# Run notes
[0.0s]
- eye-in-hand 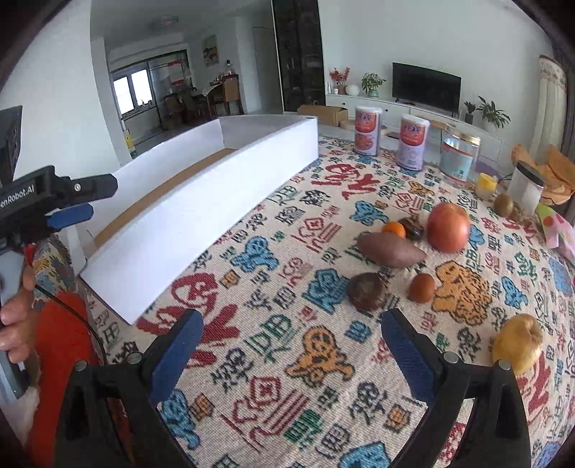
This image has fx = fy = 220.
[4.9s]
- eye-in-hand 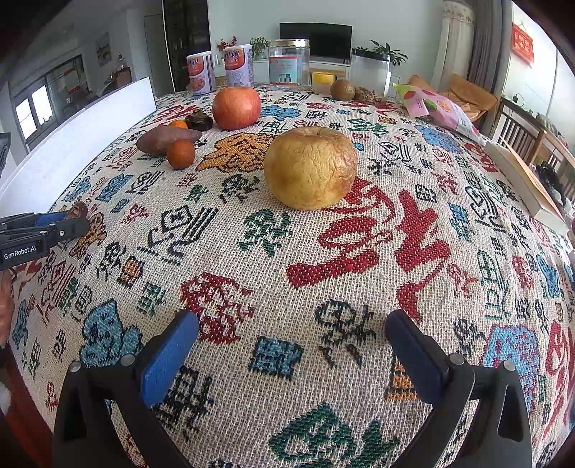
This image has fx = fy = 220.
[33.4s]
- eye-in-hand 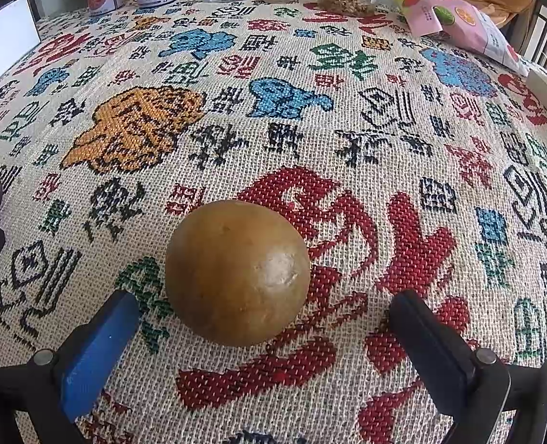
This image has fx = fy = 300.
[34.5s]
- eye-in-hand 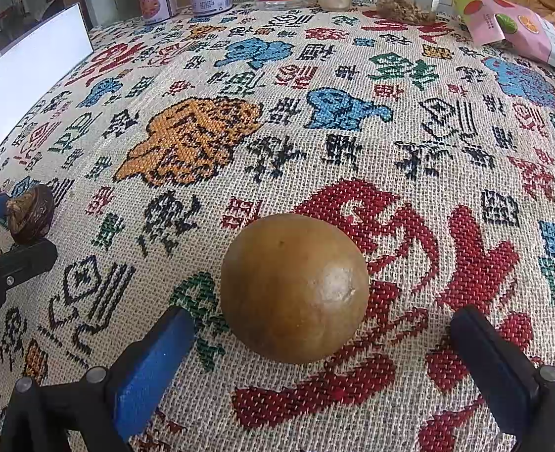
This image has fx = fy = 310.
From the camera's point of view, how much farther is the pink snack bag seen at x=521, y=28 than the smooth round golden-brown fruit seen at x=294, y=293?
130 mm
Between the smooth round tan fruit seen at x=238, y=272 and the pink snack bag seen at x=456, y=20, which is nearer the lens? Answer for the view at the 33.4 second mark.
the smooth round tan fruit
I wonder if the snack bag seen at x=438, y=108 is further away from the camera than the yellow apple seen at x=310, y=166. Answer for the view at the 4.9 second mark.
yes
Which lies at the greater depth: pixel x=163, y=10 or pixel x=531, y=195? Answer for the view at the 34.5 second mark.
pixel x=163, y=10
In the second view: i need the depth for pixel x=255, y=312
114 mm
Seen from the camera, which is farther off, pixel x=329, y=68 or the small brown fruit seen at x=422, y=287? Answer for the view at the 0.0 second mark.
pixel x=329, y=68
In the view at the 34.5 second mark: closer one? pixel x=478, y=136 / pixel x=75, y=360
pixel x=75, y=360
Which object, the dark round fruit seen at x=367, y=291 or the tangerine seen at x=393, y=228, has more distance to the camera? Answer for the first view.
the tangerine
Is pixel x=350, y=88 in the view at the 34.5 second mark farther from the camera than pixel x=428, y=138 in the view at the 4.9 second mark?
no
